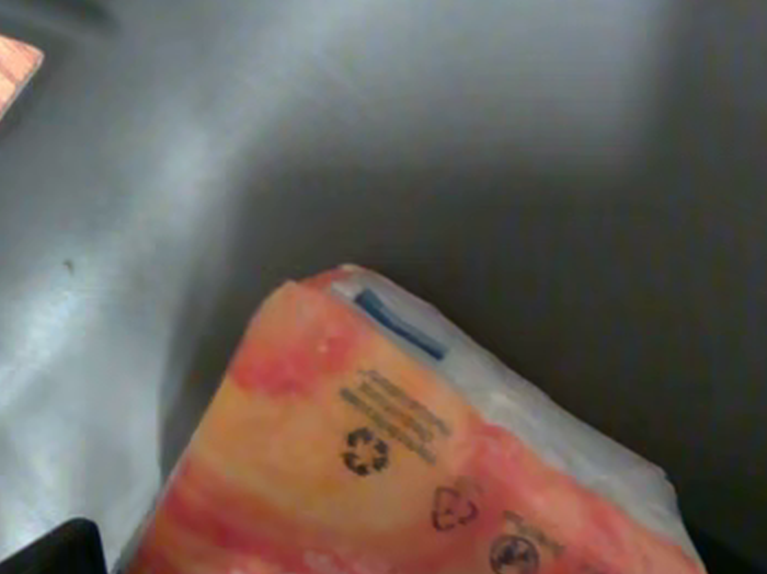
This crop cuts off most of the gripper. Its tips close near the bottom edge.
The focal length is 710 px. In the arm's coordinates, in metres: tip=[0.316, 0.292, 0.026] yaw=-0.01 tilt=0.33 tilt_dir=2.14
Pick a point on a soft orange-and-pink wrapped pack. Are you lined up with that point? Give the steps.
Soft orange-and-pink wrapped pack: at (410, 529)
Spot straight below the gripper: (363, 561)
Gap right in the image ≈ 0.009 m
Gap up in the image ≈ 0.018 m
Image right, in the arm's axes = (cos(yaw), sin(yaw)) = (cos(-0.01), sin(-0.01)) = (1.000, -0.010)
Image up, in the arm's axes = (-sin(yaw), cos(yaw)) = (0.010, 1.000)
Move = gap right × image right + gap up × image up = 0.009 × (1.000, -0.010) + 0.018 × (0.010, 1.000) = (0.009, 0.018) m
New position = tip + move = (0.316, 0.292) + (0.009, 0.018) = (0.325, 0.310) m
Length of the move = √(0.009² + 0.018²) = 0.02012 m
Lined up (within 0.02 m)? 0.02012 ≥ 0.02, so no
